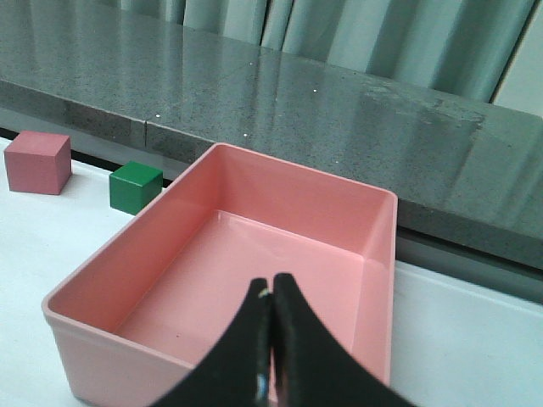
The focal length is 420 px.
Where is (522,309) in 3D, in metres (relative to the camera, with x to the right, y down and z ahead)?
(0.314, 0.144, 0.522)

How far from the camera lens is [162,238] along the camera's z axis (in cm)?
43.3

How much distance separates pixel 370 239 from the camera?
0.532 meters

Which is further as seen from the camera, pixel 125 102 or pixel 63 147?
pixel 125 102

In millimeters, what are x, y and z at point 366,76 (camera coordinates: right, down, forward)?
(242, -291, 1042)

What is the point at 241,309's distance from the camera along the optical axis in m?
0.093

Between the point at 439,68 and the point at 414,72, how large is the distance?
5.9 centimetres

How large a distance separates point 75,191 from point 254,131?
10.24 inches

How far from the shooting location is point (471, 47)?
3.326ft

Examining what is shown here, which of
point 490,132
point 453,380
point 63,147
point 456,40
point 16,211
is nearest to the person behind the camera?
point 453,380

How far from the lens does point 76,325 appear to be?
0.896 feet

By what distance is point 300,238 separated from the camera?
55.8cm

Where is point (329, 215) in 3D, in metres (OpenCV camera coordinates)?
(0.078, 0.028, 0.535)

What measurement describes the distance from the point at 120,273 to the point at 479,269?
43.3cm

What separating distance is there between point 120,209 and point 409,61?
2.726 feet

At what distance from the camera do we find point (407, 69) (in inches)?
42.12

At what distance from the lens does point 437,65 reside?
102.8 centimetres

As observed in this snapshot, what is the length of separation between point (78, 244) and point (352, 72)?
2.622 feet

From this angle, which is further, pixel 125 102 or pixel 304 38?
pixel 304 38

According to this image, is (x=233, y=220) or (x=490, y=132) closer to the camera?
(x=233, y=220)

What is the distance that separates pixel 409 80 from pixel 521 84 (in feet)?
0.828

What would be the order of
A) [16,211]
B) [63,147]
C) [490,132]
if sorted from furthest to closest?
[490,132] > [63,147] > [16,211]

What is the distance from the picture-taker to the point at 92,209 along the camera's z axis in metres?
0.540
